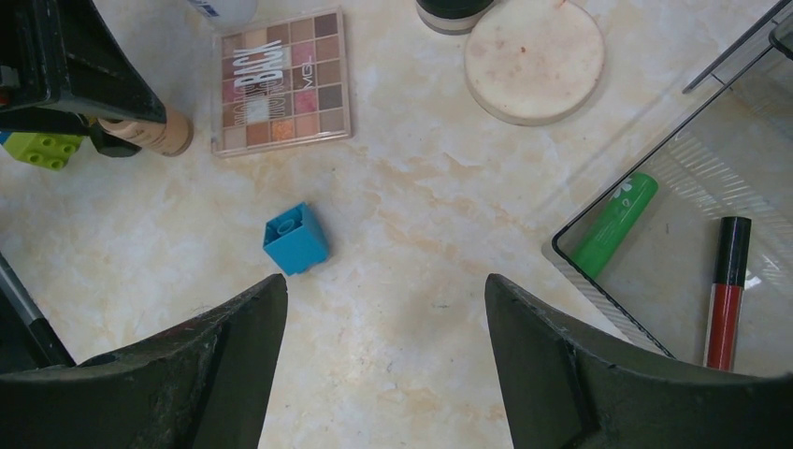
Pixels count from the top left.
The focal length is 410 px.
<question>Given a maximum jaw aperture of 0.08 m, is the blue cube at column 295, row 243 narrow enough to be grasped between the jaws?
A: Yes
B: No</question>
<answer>A</answer>
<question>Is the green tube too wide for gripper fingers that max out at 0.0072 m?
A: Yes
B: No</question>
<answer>A</answer>
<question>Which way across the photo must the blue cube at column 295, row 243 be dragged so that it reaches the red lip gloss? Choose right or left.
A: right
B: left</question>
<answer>A</answer>
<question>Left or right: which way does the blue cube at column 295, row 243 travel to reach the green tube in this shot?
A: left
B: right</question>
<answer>B</answer>
